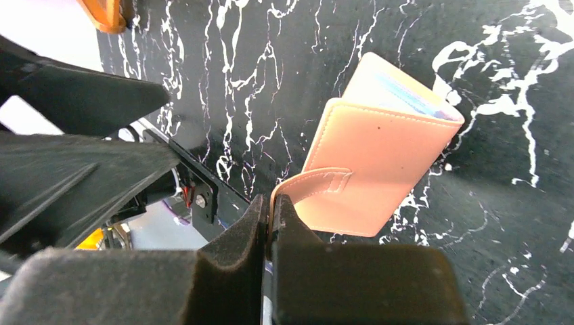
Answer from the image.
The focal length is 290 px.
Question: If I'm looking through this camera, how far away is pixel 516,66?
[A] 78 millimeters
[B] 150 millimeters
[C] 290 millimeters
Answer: [B] 150 millimeters

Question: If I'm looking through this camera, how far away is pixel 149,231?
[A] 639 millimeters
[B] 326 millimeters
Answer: [A] 639 millimeters

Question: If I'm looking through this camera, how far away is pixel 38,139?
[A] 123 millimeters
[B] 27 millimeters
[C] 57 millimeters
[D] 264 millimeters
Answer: [A] 123 millimeters

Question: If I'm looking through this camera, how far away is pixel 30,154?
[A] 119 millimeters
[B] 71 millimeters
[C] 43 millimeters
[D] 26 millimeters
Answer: [A] 119 millimeters

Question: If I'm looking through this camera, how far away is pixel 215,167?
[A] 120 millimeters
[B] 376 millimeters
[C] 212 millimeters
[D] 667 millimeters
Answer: [B] 376 millimeters

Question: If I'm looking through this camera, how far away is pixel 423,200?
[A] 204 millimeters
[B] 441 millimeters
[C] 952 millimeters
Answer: [A] 204 millimeters

